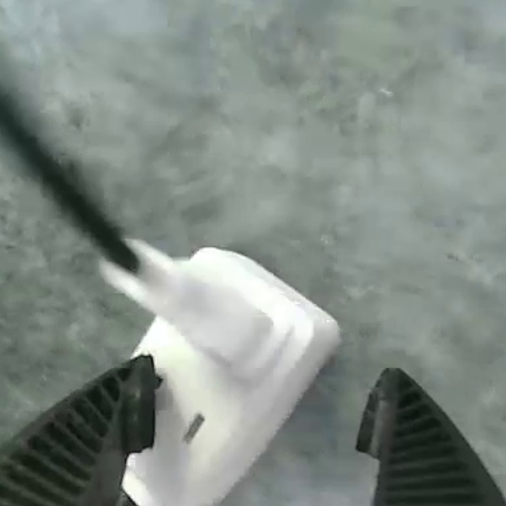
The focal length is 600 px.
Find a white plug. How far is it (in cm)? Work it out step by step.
Position in the image: (237, 343)
Endpoints: (215, 249), (237, 480)
Size in pixels = √((237 - 215)² + (480 - 249)²) = 232 px
Physical size ≈ 4.8 cm
Distance from the camera = focal length · physical size / size in pixels = 600 · 4.8 / 232 = 12.4 cm
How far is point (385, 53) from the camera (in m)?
0.126
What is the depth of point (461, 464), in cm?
9.6
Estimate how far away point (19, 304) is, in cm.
14.1
